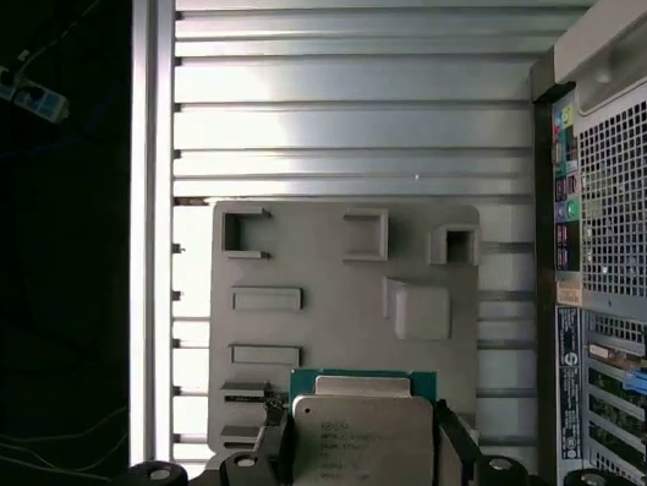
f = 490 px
At what distance from the camera does the grey fixture plate at (323,284) appear? Approx. 39.5 cm
I'd like the distance from the camera to the cpu at (362,454). Approx. 14.6 cm
The surface at (492,402) is how far from the camera? Approx. 39.4 cm
How distant is the surface at (458,260) from the grey fixture plate at (323,284)? Approx. 10.8 cm
How far is the surface at (521,107) from me, looking through this camera? Approx. 40.2 cm
